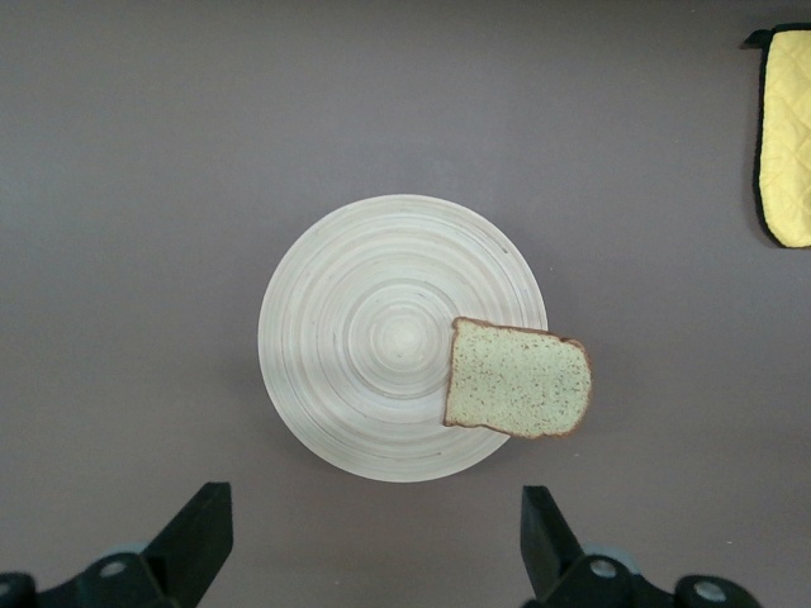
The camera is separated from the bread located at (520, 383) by 49.4 cm.
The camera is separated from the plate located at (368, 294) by 52.7 cm.
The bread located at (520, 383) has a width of 13.9 cm.
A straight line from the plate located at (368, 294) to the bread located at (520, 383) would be 18.3 cm long.
